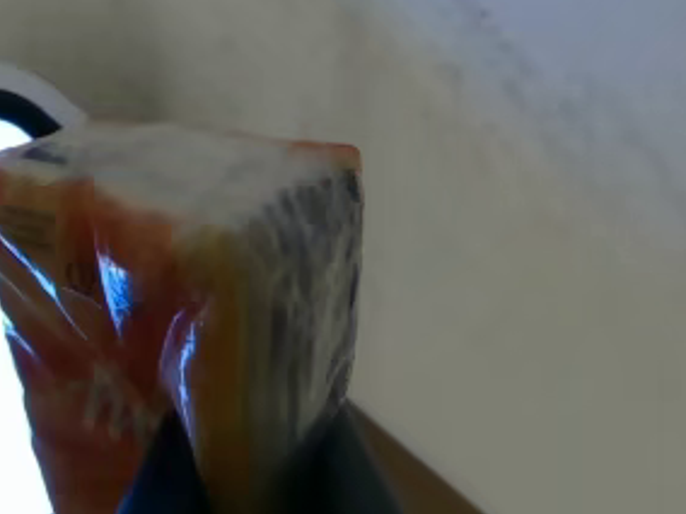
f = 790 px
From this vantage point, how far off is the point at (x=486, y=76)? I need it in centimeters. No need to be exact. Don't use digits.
twenty-one centimetres
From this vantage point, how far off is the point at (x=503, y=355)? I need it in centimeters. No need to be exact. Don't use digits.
twenty-nine centimetres
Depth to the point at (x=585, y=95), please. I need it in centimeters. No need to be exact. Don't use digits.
twenty-one centimetres
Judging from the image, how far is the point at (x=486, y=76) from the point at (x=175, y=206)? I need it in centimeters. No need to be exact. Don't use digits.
fourteen centimetres
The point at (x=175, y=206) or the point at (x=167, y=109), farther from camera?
the point at (x=167, y=109)
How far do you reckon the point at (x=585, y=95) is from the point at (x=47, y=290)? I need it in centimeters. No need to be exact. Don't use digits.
sixteen centimetres
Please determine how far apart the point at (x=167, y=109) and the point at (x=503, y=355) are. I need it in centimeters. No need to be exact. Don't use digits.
fifteen centimetres
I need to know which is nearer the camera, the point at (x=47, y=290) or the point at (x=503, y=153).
the point at (x=47, y=290)
